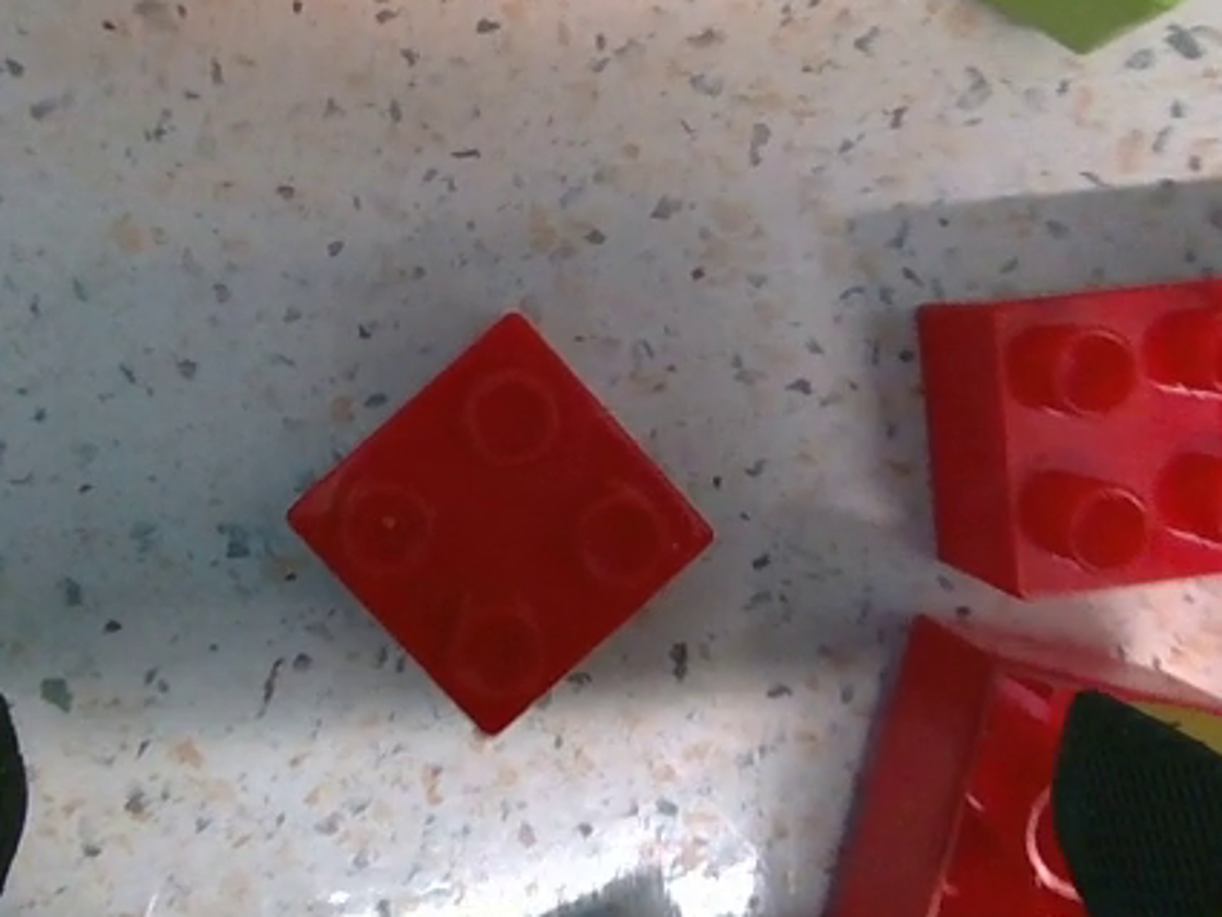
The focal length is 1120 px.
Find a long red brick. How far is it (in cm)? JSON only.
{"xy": [1200, 418], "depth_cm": 11.7}
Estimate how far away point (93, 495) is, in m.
0.129
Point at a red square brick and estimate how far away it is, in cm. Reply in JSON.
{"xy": [501, 524], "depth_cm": 11.1}
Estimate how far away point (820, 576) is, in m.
0.134
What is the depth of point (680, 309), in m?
0.133
